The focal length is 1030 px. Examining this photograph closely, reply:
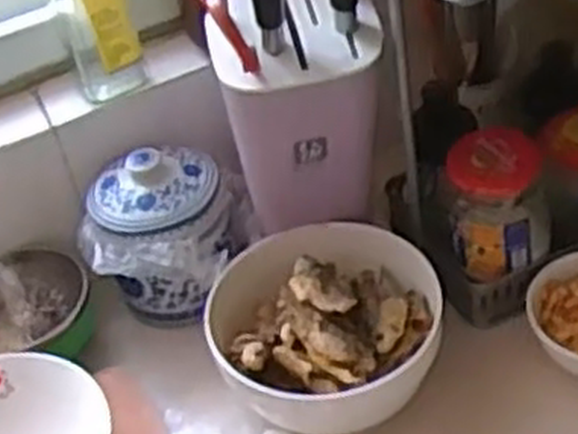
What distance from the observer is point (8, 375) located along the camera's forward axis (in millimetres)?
764

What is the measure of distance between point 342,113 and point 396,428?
0.230m

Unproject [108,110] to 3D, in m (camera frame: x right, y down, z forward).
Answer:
(-0.152, -0.091, 0.861)

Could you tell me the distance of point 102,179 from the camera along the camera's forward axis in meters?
0.837

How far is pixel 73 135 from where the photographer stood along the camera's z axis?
0.852 m

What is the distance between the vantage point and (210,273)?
2.674ft

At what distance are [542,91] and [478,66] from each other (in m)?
0.100

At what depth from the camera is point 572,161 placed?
2.615 feet

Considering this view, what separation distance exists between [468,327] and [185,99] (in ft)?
0.997

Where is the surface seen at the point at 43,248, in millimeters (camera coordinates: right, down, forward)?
(-211, 26, 881)

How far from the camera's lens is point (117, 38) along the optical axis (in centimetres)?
82.2

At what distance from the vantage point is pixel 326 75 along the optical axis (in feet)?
2.297

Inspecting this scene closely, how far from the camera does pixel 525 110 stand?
83.8 centimetres

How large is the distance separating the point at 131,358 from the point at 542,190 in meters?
0.376

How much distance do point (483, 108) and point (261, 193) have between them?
0.811ft

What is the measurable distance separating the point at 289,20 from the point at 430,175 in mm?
171

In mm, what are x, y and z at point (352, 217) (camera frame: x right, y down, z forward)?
(52, 0, 841)

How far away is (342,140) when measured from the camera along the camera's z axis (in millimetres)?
760
